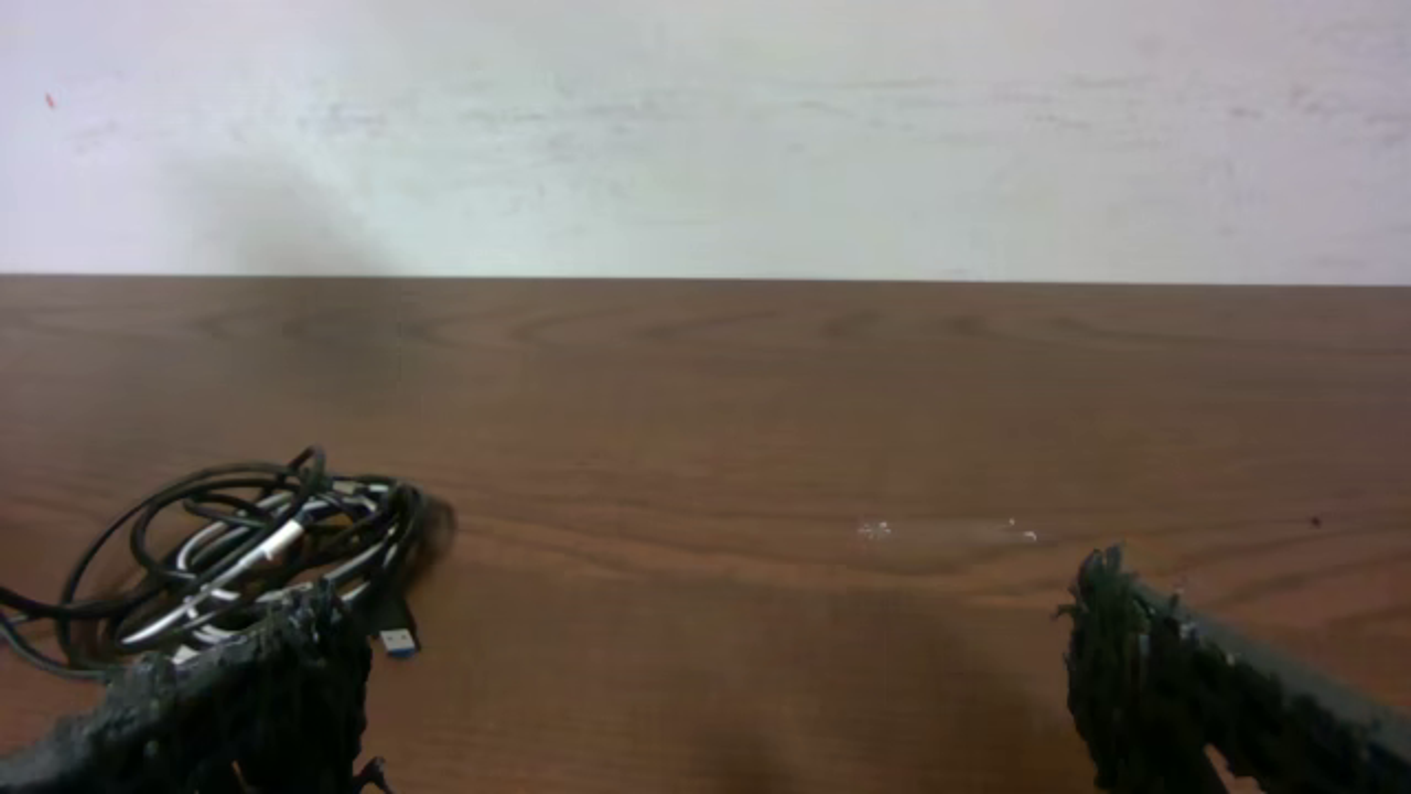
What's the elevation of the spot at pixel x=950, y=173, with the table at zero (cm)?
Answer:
roughly 8.8 cm
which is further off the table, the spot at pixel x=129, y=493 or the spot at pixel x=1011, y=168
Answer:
the spot at pixel x=1011, y=168
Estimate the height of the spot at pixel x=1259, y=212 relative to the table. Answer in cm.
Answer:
roughly 5.5 cm
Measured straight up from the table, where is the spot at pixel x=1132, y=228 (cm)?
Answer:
roughly 4.3 cm
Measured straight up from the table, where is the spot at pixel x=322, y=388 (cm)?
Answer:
roughly 0.0 cm
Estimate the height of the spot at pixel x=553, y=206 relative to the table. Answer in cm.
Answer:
roughly 6.6 cm
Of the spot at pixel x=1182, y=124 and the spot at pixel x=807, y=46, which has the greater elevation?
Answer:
the spot at pixel x=807, y=46
